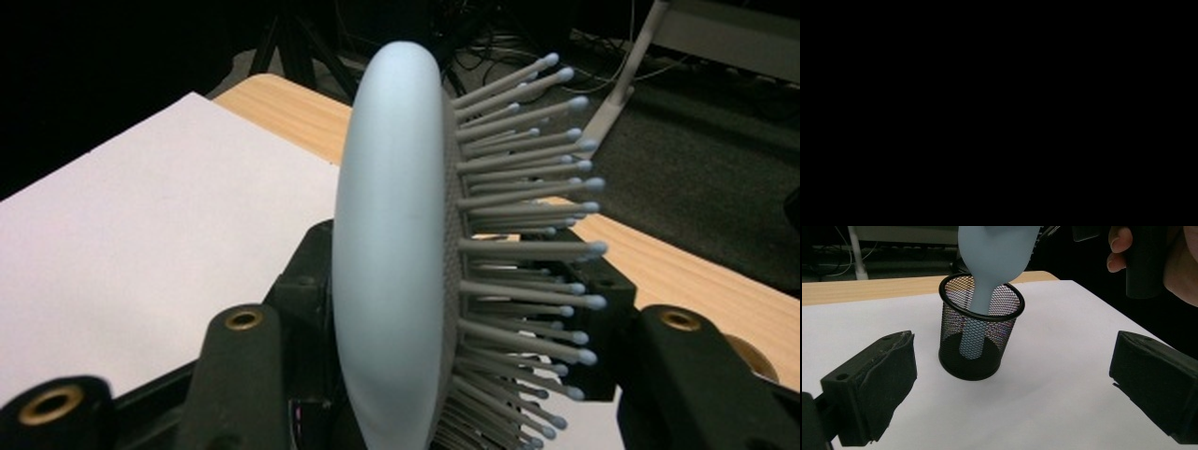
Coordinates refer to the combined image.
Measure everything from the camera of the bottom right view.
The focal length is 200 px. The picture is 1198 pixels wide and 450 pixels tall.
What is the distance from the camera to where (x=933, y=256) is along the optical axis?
1908 millimetres

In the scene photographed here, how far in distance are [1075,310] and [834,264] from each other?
5.698 feet

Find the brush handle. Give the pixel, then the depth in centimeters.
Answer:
(980, 302), 21.3 centimeters

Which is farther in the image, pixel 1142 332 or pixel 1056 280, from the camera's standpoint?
pixel 1056 280

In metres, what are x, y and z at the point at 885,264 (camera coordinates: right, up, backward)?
(-0.904, 0.581, -1.592)

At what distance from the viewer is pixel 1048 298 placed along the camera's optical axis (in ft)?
1.50

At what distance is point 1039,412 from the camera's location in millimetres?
236

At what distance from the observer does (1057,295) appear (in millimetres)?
480

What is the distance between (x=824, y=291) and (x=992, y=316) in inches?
12.49

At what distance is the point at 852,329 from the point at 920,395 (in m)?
0.13

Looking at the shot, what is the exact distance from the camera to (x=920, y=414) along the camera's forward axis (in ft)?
0.66

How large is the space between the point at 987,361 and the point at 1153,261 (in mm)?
174

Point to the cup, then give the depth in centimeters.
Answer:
(980,335), 19.9 centimeters

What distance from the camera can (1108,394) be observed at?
0.934 ft

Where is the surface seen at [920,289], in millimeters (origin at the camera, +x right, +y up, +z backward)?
(-156, 95, -396)

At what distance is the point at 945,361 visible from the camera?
0.24 metres

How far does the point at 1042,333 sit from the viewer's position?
0.35m

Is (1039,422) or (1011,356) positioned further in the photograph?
(1011,356)

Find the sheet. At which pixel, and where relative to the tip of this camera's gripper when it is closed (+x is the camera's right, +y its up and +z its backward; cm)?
(1063, 380), offset (8.0, -5.2, -17.0)

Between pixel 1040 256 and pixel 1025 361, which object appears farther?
pixel 1040 256
